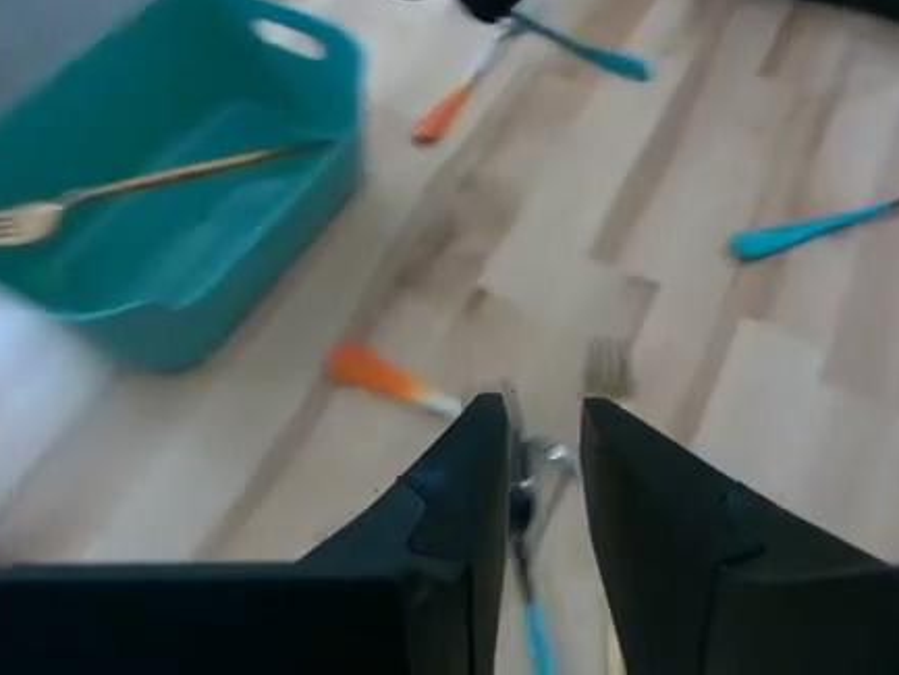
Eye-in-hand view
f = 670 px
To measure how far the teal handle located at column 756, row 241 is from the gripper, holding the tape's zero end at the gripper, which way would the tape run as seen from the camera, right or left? right
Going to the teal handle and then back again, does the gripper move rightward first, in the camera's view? yes
